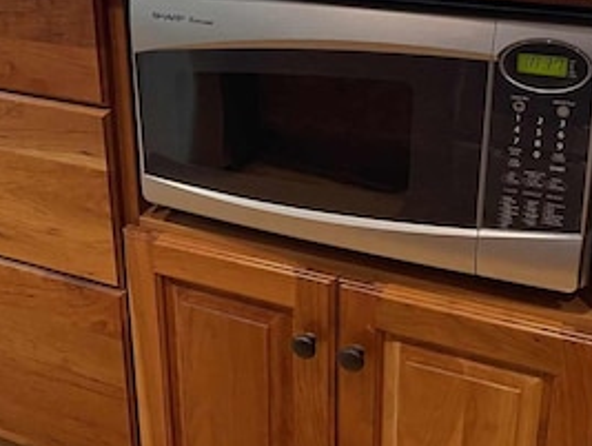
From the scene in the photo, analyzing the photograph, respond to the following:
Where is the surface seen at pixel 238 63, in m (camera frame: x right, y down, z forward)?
(-0.06, -0.18, 1.20)

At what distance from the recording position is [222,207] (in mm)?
1291

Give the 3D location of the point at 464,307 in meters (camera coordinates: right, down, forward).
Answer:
(0.18, 0.09, 1.19)

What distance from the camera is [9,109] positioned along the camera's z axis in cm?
136

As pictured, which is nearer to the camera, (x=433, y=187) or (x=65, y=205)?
(x=433, y=187)

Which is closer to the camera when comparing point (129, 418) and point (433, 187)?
point (433, 187)

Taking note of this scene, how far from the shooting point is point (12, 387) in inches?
63.2

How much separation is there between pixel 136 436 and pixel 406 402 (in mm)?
446

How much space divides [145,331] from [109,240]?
13 centimetres

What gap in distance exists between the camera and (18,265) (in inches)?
58.4

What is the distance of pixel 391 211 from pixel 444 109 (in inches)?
5.4

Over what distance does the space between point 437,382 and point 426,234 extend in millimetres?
184

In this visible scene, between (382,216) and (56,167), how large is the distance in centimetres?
44

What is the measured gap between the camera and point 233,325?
1.35 metres

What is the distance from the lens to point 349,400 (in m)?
1.31

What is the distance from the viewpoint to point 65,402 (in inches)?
61.7

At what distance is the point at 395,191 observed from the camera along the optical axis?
1.19 meters

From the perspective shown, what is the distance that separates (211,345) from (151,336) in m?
0.09

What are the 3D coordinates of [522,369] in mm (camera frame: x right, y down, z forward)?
(238, 156, 1196)

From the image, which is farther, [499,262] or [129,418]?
[129,418]

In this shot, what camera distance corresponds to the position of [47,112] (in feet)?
4.38
